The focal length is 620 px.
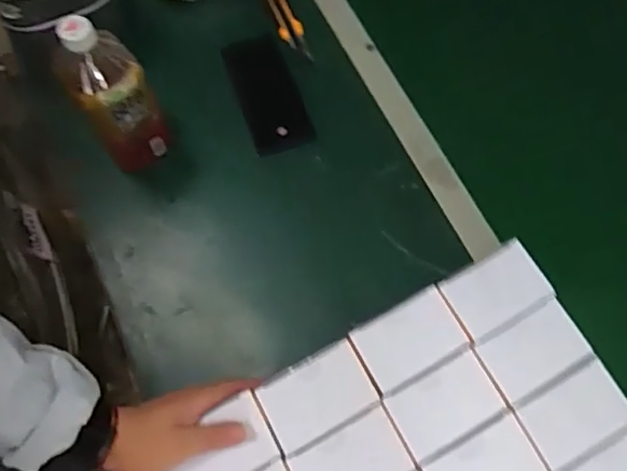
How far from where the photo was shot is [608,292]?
1.136 metres

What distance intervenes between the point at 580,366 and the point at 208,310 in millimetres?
390

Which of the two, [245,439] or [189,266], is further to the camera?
[189,266]

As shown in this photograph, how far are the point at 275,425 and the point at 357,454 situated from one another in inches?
3.00

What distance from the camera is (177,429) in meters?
0.537

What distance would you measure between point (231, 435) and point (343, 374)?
0.112 m

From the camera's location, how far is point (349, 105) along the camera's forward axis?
795 millimetres

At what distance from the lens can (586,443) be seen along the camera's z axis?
1.822ft

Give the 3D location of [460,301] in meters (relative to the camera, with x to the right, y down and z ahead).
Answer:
(0.141, 0.062, 0.595)

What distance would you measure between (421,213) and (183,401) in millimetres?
347

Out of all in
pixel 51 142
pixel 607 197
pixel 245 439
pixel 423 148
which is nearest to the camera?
pixel 245 439

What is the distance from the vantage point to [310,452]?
55.7 centimetres

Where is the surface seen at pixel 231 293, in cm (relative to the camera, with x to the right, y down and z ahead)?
(-9.3, 6.5, 71.3)

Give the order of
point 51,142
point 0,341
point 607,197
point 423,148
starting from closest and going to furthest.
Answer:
point 0,341 < point 423,148 < point 607,197 < point 51,142

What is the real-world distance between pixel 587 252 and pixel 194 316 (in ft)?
2.458

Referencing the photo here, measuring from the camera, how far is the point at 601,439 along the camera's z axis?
0.557m

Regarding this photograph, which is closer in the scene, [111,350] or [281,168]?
[281,168]

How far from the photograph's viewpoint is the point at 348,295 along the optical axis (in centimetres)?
71.7

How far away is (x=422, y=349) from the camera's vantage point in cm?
58.0

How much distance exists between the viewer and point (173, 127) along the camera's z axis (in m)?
0.769

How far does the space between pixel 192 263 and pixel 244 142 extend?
0.165 metres

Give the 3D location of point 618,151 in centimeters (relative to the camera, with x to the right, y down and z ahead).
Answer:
(49.9, -13.8, 99.4)

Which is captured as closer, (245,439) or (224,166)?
(245,439)
